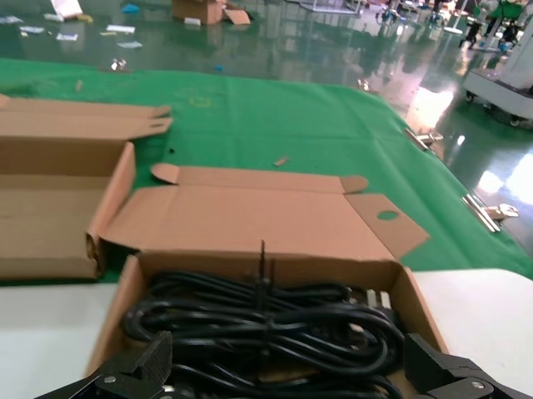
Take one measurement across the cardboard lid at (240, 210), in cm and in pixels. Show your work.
Physical size ~ 31.9 cm
Edges: (124, 206), (408, 218)
Size in the image = sqrt((408 - 124)**2 + (218 - 206)**2) = 284 px
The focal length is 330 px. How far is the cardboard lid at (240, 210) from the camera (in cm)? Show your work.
Depth = focal length * physical size / size in the image = 330 * 31.9 / 284 = 37.1 cm
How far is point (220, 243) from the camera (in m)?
0.307
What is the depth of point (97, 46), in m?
2.967
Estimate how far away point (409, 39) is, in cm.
508.1
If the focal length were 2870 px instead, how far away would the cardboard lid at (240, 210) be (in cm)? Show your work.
Depth = focal length * physical size / size in the image = 2870 * 31.9 / 284 = 322.4 cm
